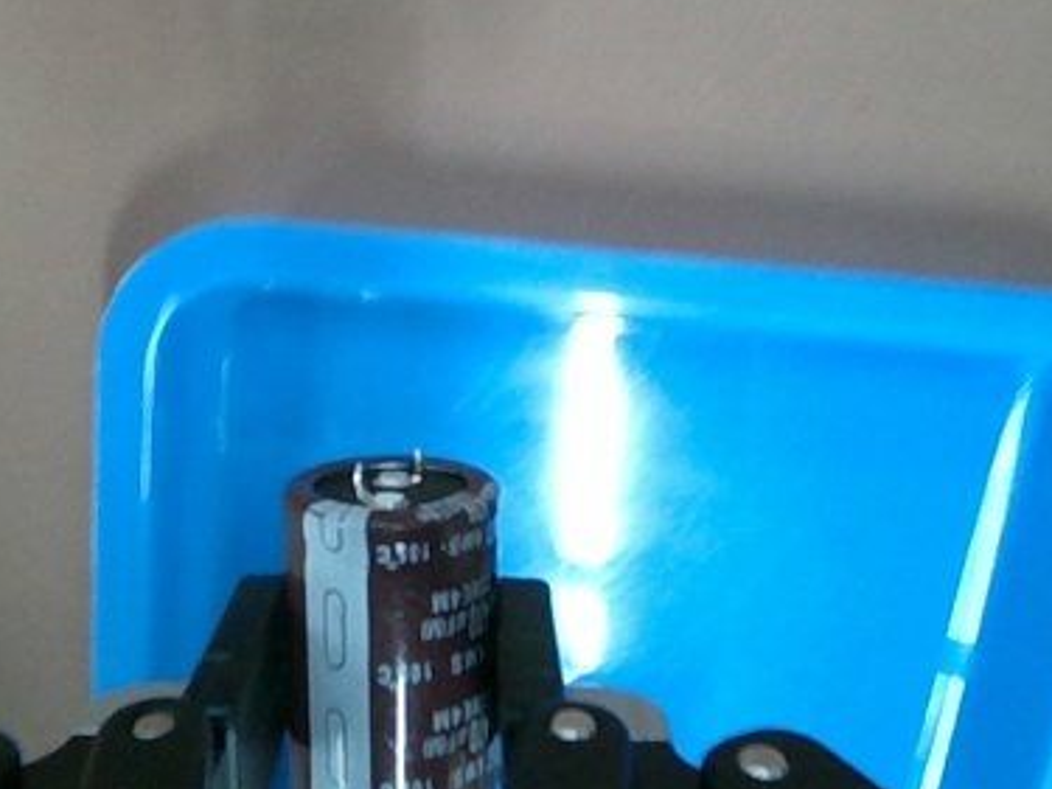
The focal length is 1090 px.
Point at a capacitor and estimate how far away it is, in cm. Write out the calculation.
Position in the image: (388, 537)
Opposite edges: (301, 650), (492, 650)
Size in the image = 492 - 301 = 191 px
Physical size ~ 2.5 cm
Distance from the camera = focal length * physical size / size in the image = 1090 * 2.5 / 191 = 14.3 cm
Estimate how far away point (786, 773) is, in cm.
10.7
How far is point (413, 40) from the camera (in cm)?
26.4
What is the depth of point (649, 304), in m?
0.25
